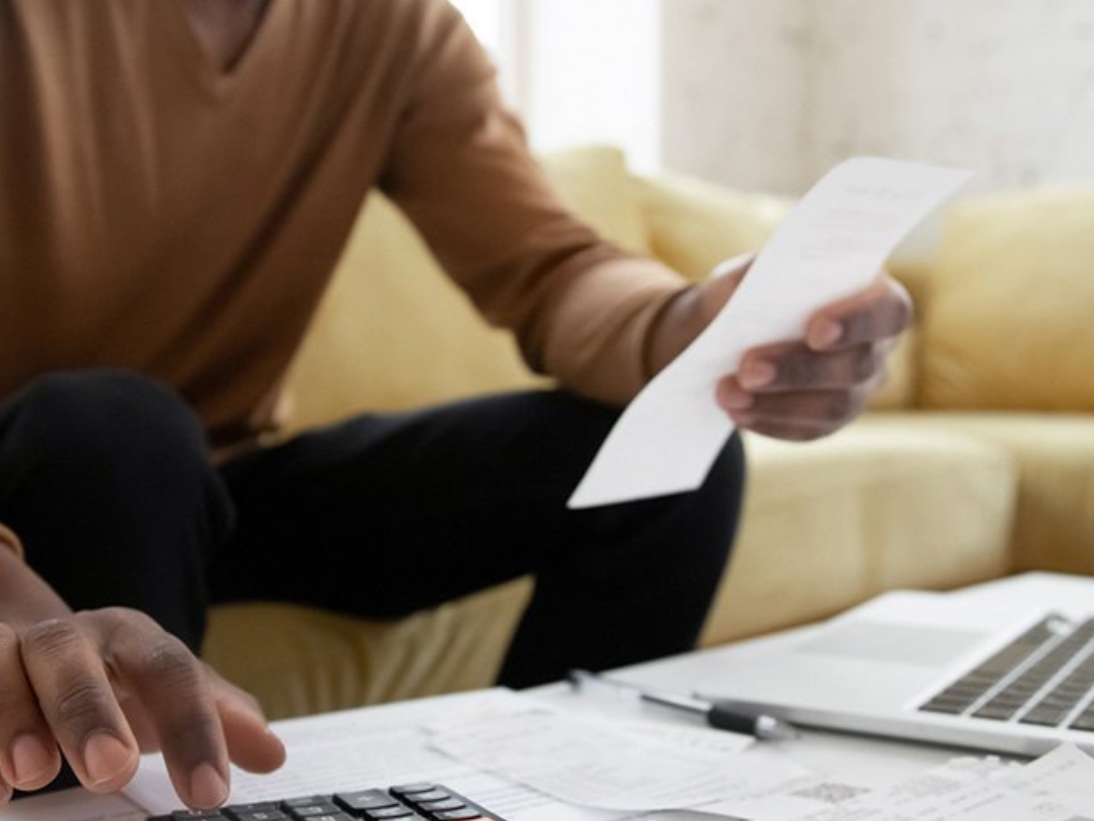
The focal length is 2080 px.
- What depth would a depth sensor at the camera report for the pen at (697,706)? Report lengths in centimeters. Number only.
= 104
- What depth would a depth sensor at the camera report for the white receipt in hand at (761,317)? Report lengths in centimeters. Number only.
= 110
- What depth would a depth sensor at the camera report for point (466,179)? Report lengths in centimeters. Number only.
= 149
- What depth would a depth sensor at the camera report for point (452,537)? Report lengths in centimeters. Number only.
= 136
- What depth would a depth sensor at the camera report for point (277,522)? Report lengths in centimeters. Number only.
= 137
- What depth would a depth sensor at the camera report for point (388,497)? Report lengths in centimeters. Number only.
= 135
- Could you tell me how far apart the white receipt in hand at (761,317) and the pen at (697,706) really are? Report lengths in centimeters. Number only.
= 21
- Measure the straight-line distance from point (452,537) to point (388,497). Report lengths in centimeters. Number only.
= 5
